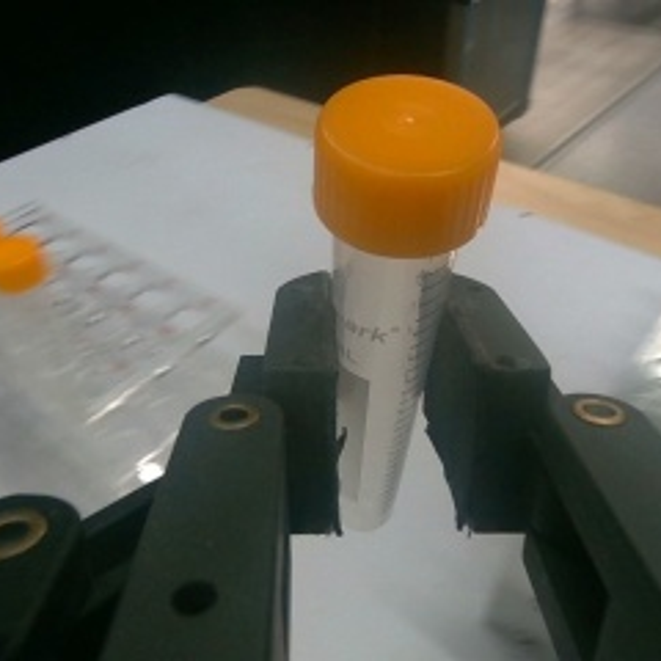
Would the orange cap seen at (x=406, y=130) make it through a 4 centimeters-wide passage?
Yes.
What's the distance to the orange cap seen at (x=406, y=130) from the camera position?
The z-distance from the camera to the orange cap seen at (x=406, y=130) is 6.2 centimeters.
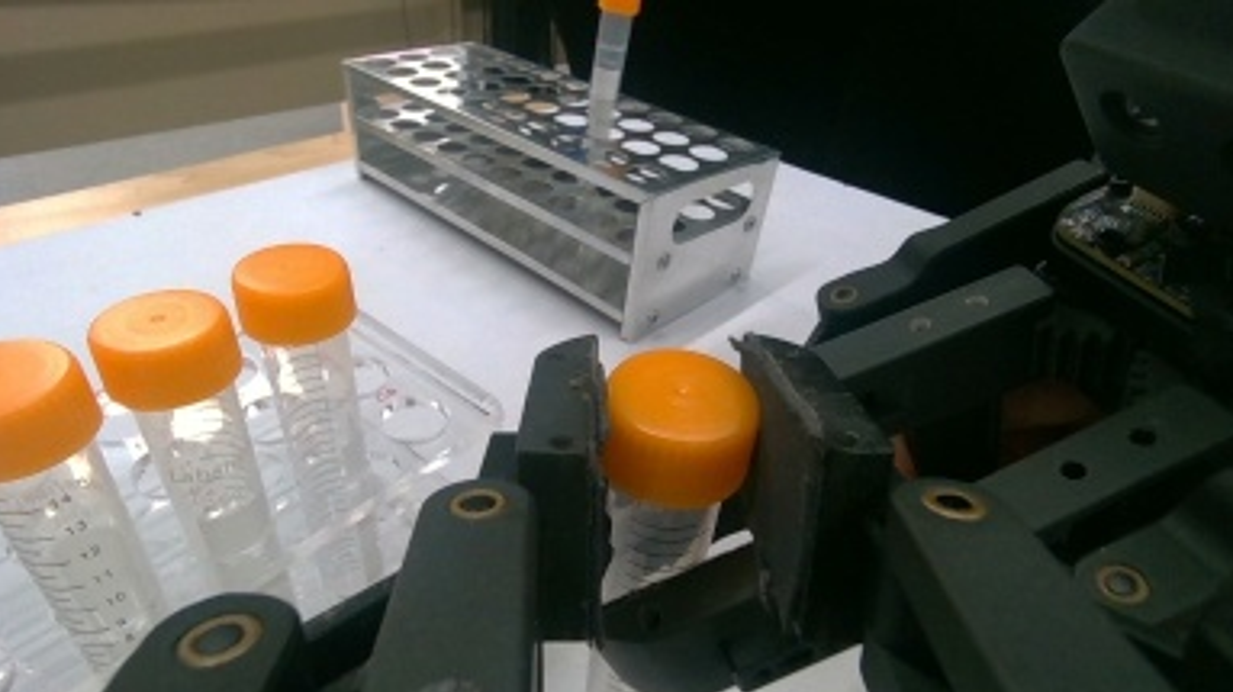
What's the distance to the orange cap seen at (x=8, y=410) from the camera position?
The z-distance from the camera to the orange cap seen at (x=8, y=410) is 9.5 centimeters.
